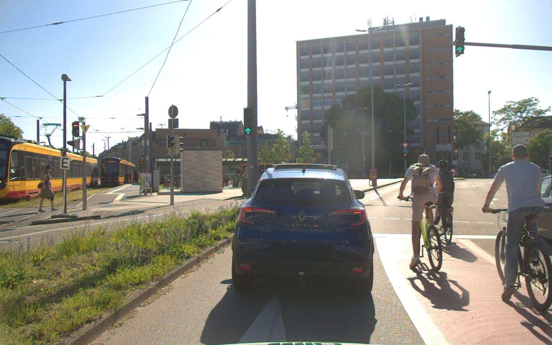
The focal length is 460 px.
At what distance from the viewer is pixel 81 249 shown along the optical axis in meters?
7.48

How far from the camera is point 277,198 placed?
5493 mm

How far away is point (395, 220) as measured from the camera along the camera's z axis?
14210mm

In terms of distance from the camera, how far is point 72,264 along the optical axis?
21.5 ft

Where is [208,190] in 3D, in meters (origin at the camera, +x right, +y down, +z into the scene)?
(-5.01, 1.37, 32.38)

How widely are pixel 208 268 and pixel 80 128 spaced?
14112mm

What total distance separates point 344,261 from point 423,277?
6.90ft

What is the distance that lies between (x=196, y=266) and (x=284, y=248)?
229 cm

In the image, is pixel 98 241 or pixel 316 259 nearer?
pixel 316 259

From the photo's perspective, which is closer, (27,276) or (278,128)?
(27,276)

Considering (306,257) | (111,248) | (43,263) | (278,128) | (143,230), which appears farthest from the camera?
(278,128)

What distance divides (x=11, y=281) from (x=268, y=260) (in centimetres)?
293

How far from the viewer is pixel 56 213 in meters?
18.4

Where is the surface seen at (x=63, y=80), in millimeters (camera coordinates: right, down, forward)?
(-7451, -2919, 15974)

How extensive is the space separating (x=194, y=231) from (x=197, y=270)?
7.12 ft

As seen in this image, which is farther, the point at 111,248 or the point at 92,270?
the point at 111,248

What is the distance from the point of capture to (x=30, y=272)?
595 cm

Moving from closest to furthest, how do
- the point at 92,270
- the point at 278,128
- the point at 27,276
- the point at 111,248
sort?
1. the point at 27,276
2. the point at 92,270
3. the point at 111,248
4. the point at 278,128

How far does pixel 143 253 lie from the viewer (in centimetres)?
709

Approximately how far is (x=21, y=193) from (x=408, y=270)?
78.6ft

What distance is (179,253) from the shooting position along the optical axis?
7.33 meters

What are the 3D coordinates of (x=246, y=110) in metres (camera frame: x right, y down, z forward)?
(-1.03, -1.72, 14.11)

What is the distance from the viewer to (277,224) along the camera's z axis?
540cm
